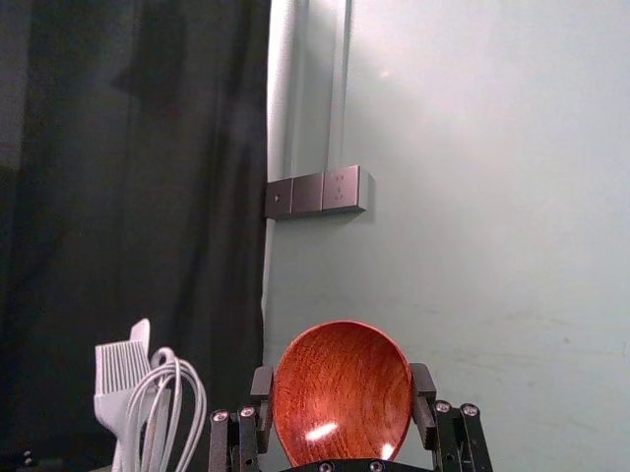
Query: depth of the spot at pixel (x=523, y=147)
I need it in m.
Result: 0.636 m
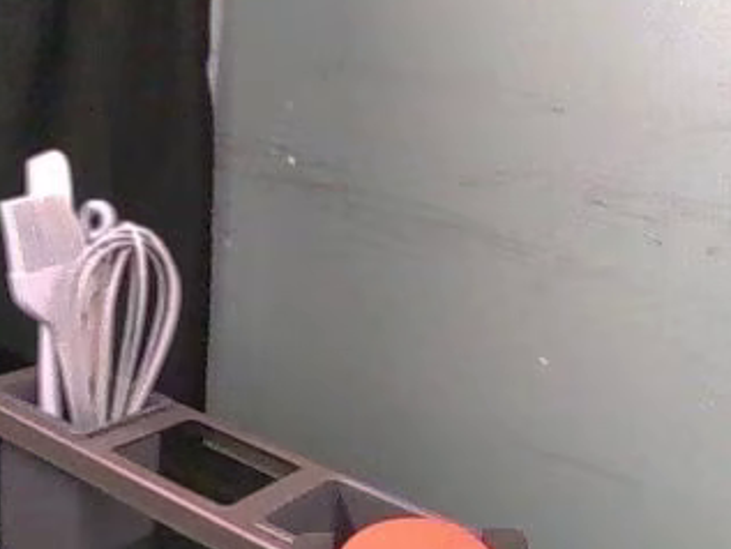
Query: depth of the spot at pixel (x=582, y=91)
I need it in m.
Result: 0.807 m
